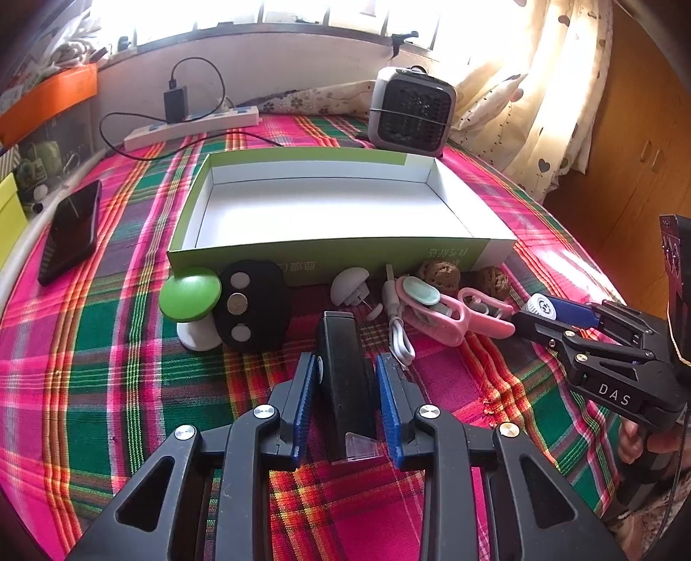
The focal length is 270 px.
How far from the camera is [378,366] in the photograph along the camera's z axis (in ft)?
0.353

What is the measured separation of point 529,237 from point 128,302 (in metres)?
0.393

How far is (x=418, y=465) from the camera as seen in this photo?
6.4 cm

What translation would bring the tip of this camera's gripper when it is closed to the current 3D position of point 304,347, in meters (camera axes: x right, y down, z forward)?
(-0.021, -0.007, 0.004)

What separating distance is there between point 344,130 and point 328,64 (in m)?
0.214

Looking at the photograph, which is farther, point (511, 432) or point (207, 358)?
point (207, 358)

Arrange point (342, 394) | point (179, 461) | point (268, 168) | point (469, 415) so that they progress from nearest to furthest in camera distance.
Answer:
point (179, 461) → point (342, 394) → point (469, 415) → point (268, 168)

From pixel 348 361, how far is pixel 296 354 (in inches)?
1.45

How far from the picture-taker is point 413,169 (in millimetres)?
268

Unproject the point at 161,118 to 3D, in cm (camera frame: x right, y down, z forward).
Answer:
(-38.5, -36.8, 36.7)

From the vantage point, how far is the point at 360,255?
151mm

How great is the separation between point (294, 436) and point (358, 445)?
2.9 cm

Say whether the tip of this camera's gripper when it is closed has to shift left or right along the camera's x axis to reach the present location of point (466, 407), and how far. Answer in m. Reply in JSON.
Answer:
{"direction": "right", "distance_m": 0.065}

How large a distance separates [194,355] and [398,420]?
10.6 centimetres

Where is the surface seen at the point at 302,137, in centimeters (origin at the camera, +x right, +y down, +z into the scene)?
(-6.5, -23.5, 34.9)

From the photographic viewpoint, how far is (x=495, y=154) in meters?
0.638

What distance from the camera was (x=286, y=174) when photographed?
0.789 feet

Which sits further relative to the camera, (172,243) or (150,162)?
(150,162)

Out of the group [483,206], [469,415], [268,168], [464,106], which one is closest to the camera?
[469,415]

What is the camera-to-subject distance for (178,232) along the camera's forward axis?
0.432ft

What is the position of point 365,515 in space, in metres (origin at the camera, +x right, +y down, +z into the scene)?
(0.008, 0.095, 0.084)

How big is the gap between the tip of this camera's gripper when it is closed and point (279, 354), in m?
0.034

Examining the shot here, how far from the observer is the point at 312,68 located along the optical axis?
0.416 metres

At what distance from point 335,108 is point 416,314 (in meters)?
0.500

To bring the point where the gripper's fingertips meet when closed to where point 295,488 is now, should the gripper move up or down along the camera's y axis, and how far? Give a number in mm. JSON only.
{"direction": "down", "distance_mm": 48}

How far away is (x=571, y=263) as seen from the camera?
0.252 meters

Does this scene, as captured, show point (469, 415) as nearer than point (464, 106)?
Yes
